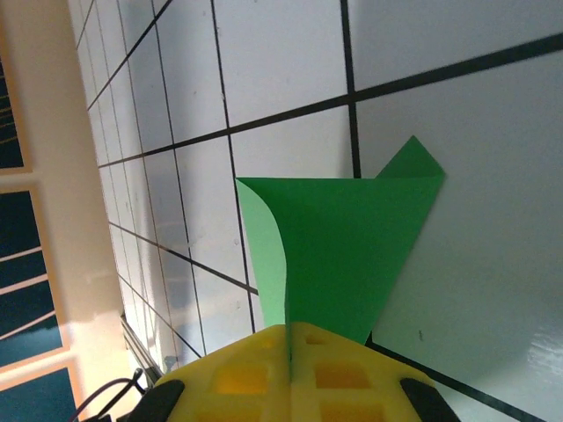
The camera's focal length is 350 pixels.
Question: need distance the surface at <373, 198> to the surface at <321, 58>
[mm] Leave out the unit.
Answer: 67

Question: What's the camera depth reading for the surface at <509, 69> (mm)? Leave out the unit.
Answer: 87

Question: i need the depth for the surface at <479, 312>
[mm] Leave out the unit.
Answer: 104

Question: Which one is closer up, the surface at <492, 239> or the surface at <321, 58>?
Answer: surface at <492, 239>

Question: At what distance from the camera does the surface at <373, 198> appear (mm)? Leave out the unit.
Answer: 106

Question: Between the surface at <91, 192> and the surface at <218, 30>, which is at greater depth?
Answer: surface at <91, 192>

